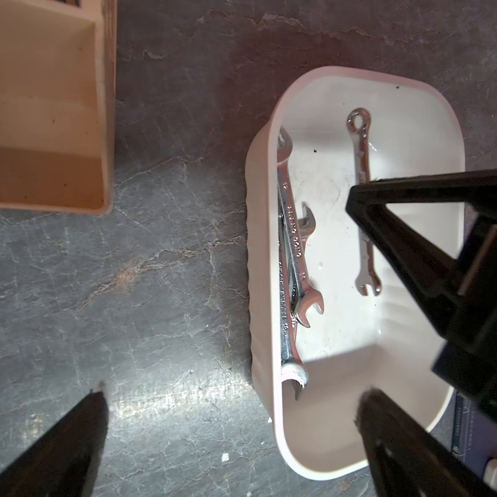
To grasp the long silver steel wrench located at x=293, y=371, the jaws have to slide right.
The gap from the gripper tips to the white storage box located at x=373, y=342 is around 22.7 cm.
In the pointing direction, the distance still to close between the jaws and the long silver steel wrench located at x=293, y=371 is 9.9 cm.
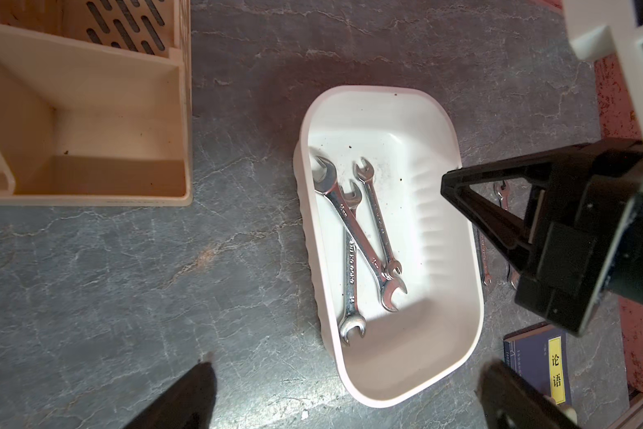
To grasp the white storage box located at x=390, y=126, the jaws have to slide right.
The gap from the gripper tips to the smaller wrench located at x=352, y=321 is around 18.4 cm.
In the pointing direction, the distance still to close between the jaws and the white storage box located at x=390, y=126 is 25.0 cm.
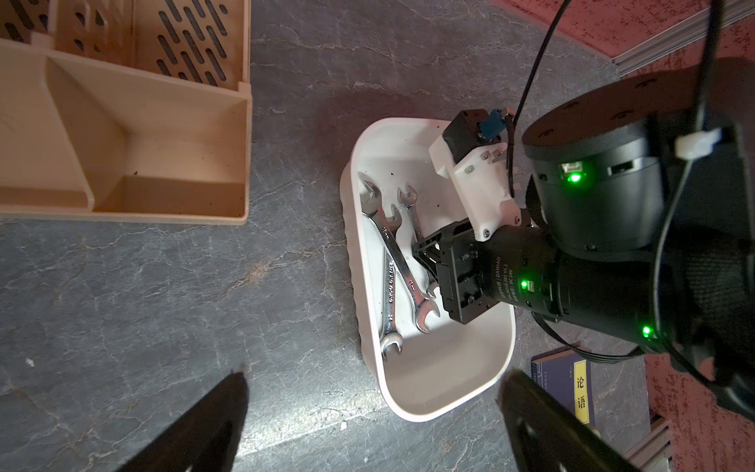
To grasp the wrench located at x=423, y=305, the jaws have to slide right.
The gap from the gripper tips to the white storage box located at x=449, y=362 is around 22.8 cm.
In the pointing direction, the distance still to close between the jaws and the wrench located at x=423, y=305 is 17.3 cm.
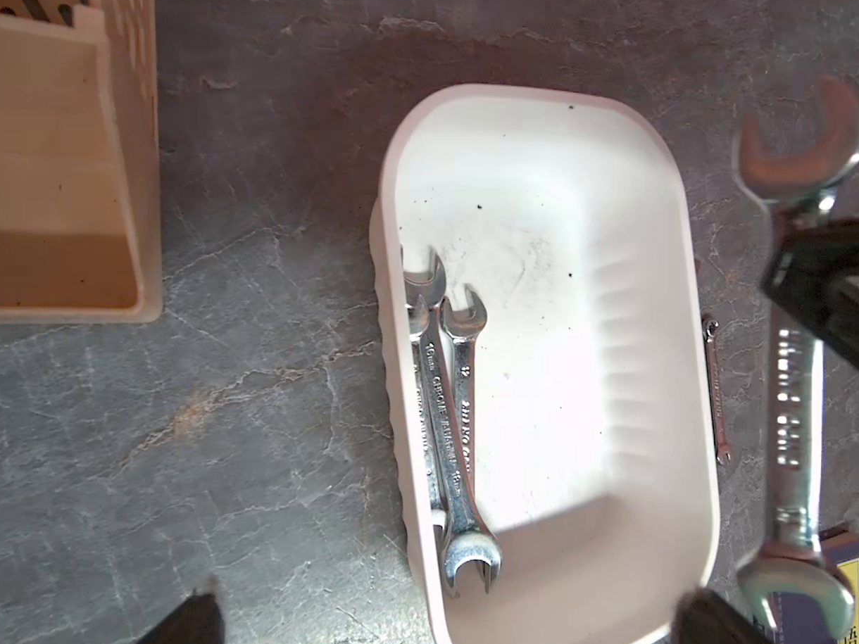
To grasp the white storage box located at x=532, y=181, the jaws have to slide right.
The gap from the gripper tips to the wrench located at x=471, y=545 is around 15.7 cm.
In the pointing direction, the distance still to close between the jaws and the white storage box located at x=532, y=181 is 23.0 cm.
